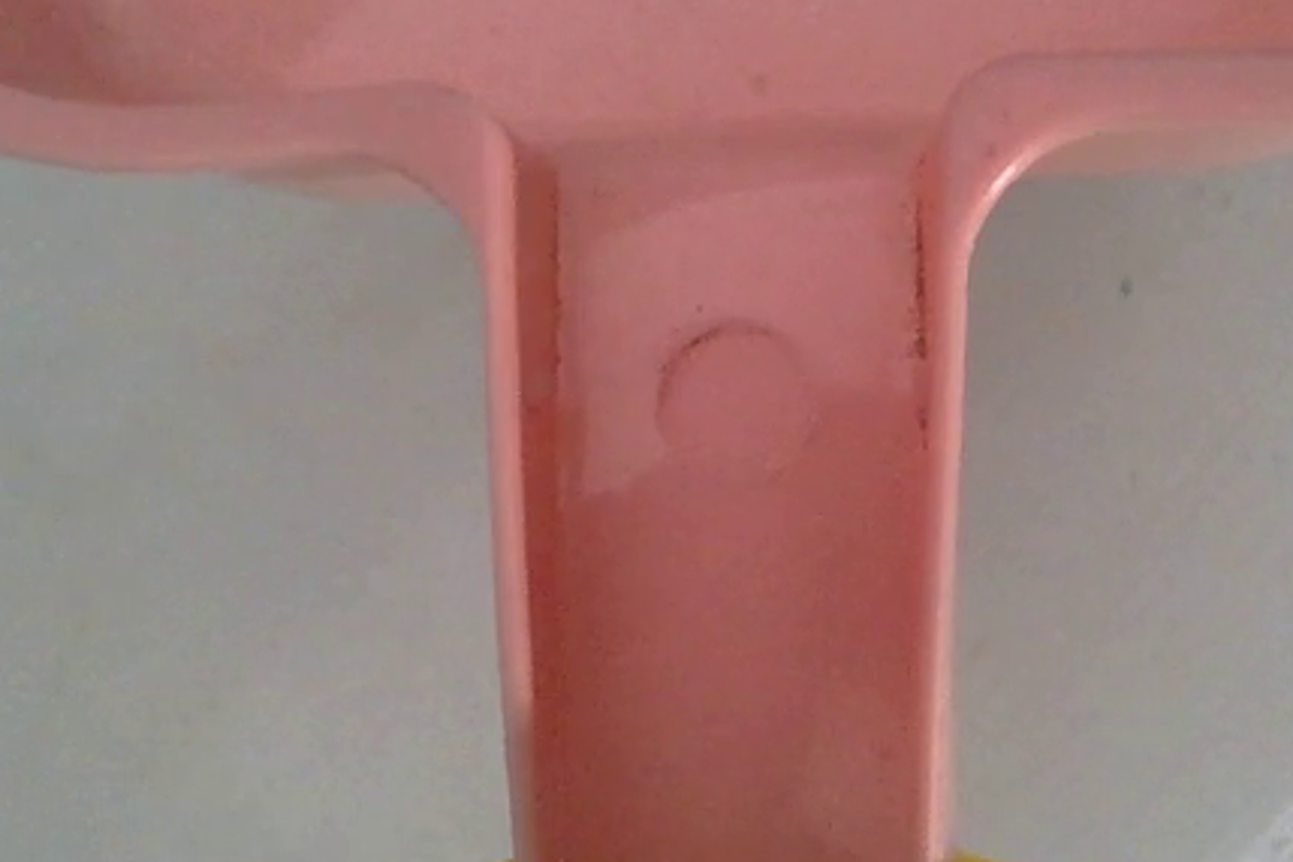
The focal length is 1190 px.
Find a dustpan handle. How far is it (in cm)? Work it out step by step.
Position in the image: (721, 336)
Opposite edges: (507, 670), (941, 670)
Size in pixels = 941 - 507 = 434 px
Actual size ≈ 2.6 cm
Depth = focal length × actual size / size in pixels = 1190 × 2.6 / 434 = 7.1 cm
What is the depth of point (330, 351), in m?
0.20
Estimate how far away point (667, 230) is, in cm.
7.3
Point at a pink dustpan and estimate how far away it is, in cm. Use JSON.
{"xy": [721, 28], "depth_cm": 10.0}
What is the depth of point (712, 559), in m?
0.07
